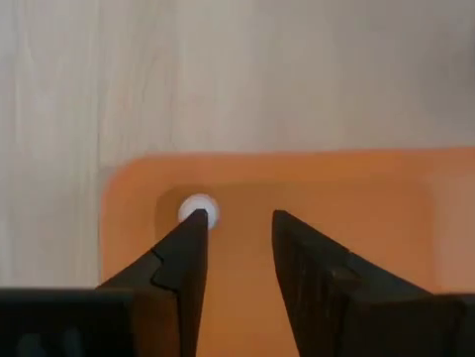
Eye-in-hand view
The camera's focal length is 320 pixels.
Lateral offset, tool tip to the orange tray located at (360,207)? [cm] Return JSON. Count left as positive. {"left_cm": -7.8}
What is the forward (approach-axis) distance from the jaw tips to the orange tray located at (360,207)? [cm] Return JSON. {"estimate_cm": 7.7}
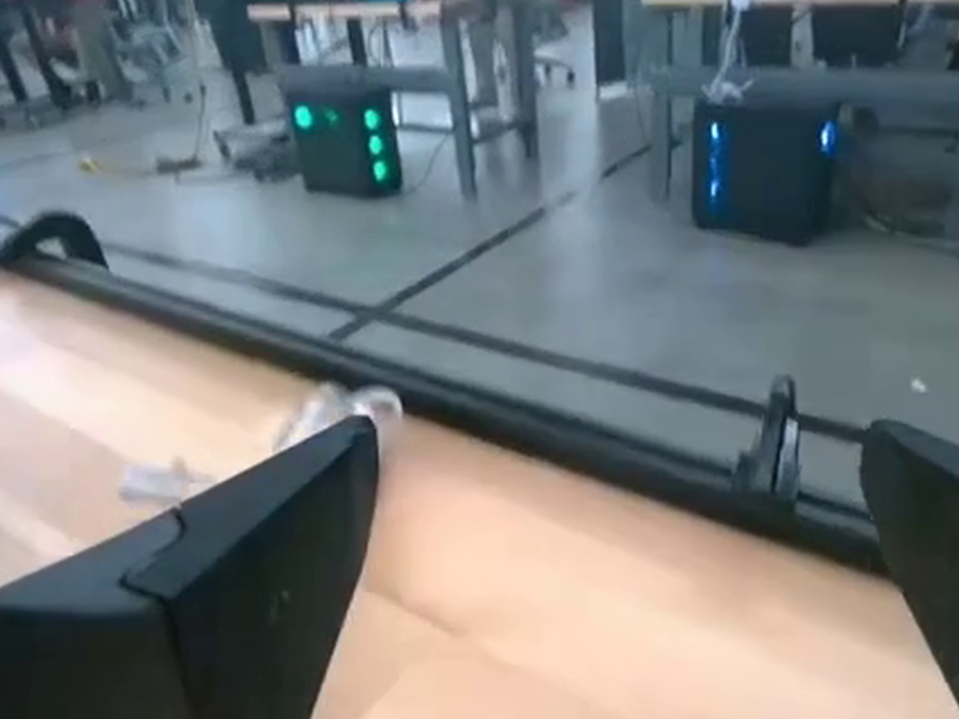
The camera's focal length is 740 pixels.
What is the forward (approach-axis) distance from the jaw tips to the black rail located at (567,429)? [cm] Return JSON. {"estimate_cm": 22.8}
